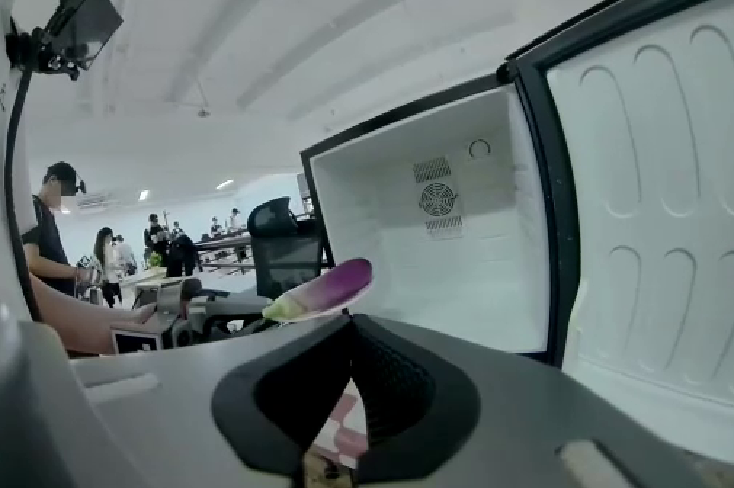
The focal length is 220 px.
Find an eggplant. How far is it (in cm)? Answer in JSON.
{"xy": [321, 286], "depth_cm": 26.0}
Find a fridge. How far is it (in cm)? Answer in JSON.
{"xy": [433, 224], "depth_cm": 53.9}
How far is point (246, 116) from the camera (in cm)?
431.0
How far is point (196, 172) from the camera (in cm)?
395.2
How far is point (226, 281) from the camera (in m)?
1.474
